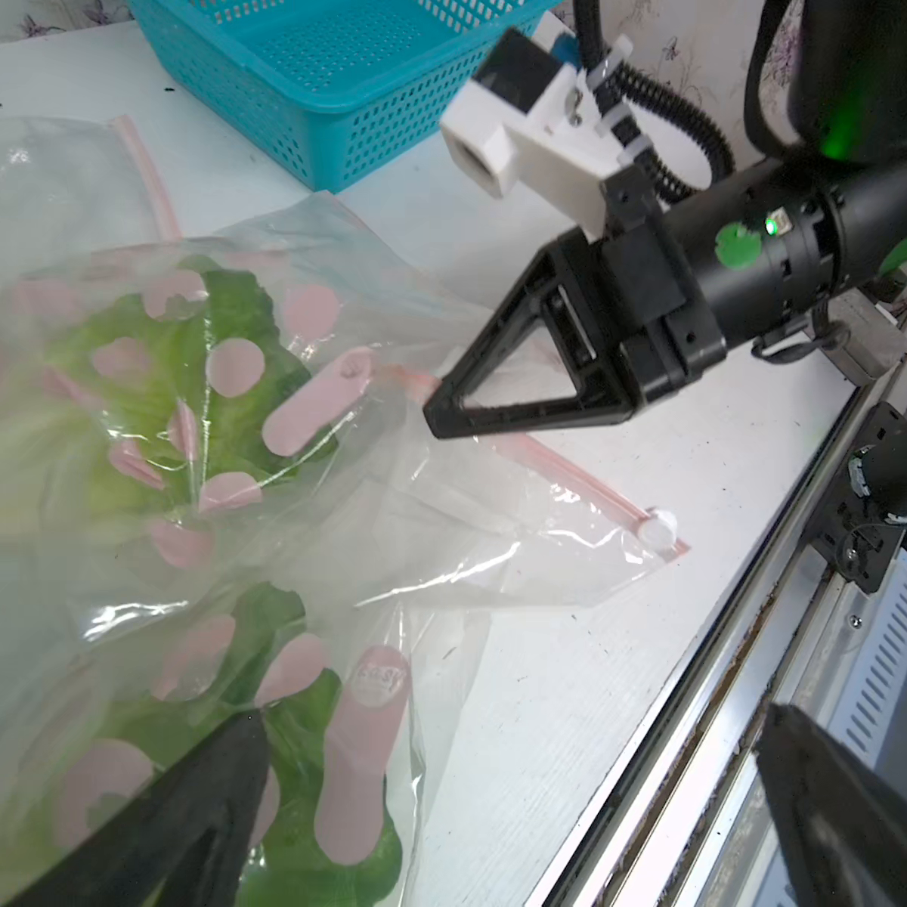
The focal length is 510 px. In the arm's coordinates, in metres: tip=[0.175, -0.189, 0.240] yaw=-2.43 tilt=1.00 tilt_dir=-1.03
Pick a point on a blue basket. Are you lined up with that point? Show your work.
Blue basket: at (311, 99)
Going straight down, the gripper lands at: (416, 743)
Error right in the image ≈ -0.108 m
Error up in the image ≈ 0.351 m
Image right, in the arm's axes = (cos(yaw), sin(yaw)) = (cos(-2.43), sin(-2.43)) = (-0.757, -0.653)
Image up, in the arm's axes = (-sin(yaw), cos(yaw)) = (0.653, -0.757)
Move = error right · image right + error up · image up = -0.108 · (-0.757, -0.653) + 0.351 · (0.653, -0.757) = (0.311, -0.195) m
New position = tip + move = (0.175, -0.189) + (0.311, -0.195) = (0.486, -0.384) m
Distance to move = √(0.311² + (-0.195)²) = 0.367 m
Lined up (within 0.02 m)? 0.367 ≥ 0.02, so no
